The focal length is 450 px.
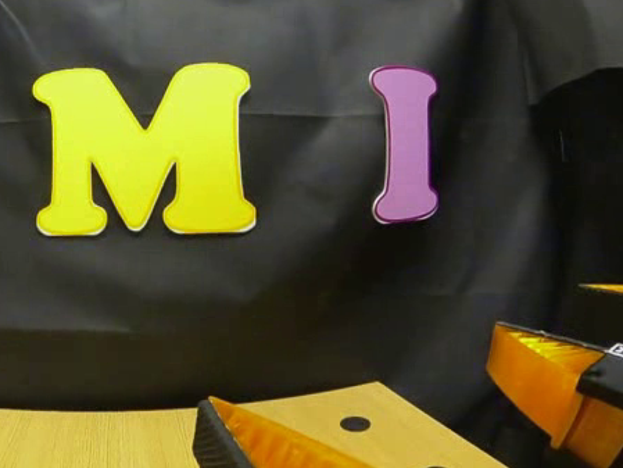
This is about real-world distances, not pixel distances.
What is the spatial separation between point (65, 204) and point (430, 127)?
0.656 m

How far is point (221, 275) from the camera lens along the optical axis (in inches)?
26.64

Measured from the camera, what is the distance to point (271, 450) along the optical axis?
0.385 ft

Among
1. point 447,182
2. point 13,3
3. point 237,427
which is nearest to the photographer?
point 237,427

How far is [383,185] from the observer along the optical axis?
76.5 centimetres

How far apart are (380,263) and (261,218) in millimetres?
234

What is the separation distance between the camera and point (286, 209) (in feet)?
2.360

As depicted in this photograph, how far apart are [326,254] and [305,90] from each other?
12.01 inches

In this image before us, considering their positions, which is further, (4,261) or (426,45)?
(426,45)

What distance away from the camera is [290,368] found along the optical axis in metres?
0.744

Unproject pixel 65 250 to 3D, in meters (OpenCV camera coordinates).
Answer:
(-0.353, 0.029, 0.571)

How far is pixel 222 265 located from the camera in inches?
26.71

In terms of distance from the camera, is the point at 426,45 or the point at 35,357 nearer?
the point at 35,357

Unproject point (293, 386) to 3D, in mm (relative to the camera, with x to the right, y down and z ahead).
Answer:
(-12, 298, 751)

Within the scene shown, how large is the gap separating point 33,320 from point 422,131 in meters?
0.747

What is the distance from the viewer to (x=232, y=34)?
2.227ft

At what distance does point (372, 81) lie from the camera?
0.755m

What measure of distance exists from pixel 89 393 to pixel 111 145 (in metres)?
0.447

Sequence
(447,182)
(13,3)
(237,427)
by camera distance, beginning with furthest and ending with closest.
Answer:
(447,182)
(13,3)
(237,427)

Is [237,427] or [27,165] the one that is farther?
[27,165]

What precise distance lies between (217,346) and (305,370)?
17.6 cm

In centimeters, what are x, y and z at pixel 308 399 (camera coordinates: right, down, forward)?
(1.9, 31.7, 73.7)

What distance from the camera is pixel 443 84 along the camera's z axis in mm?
812
